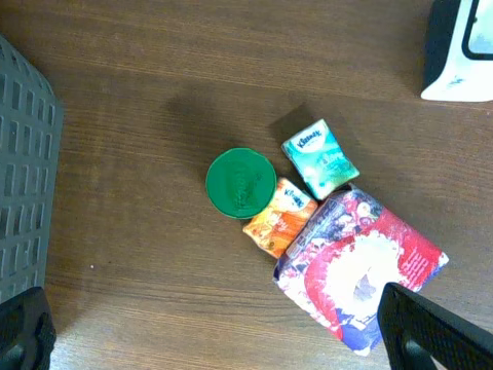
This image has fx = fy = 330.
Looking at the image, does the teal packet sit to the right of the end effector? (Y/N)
Y
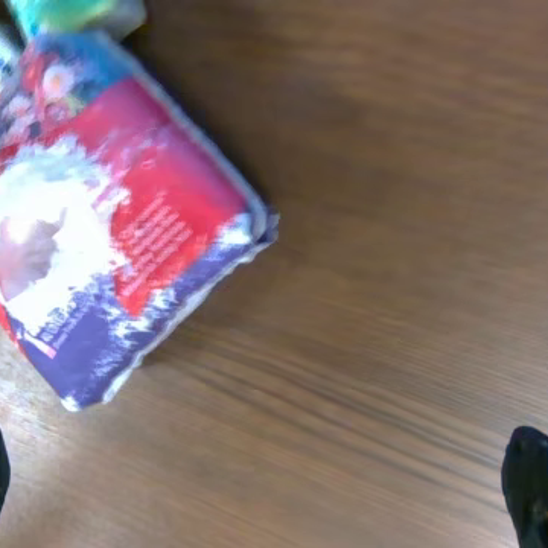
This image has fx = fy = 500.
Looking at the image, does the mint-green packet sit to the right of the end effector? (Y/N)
N
